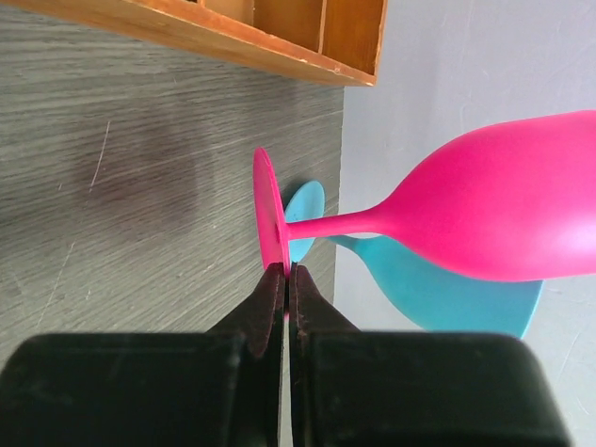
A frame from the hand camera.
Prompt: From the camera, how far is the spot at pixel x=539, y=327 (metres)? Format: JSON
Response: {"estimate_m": 0.371}

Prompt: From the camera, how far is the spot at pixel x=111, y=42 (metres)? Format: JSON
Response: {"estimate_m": 0.147}

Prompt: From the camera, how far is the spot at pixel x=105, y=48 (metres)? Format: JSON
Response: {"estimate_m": 0.145}

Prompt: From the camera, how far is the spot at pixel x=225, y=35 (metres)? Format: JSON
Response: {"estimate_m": 0.136}

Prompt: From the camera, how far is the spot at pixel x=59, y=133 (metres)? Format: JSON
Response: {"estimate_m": 0.137}

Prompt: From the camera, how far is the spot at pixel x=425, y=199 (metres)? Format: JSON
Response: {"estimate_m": 0.155}

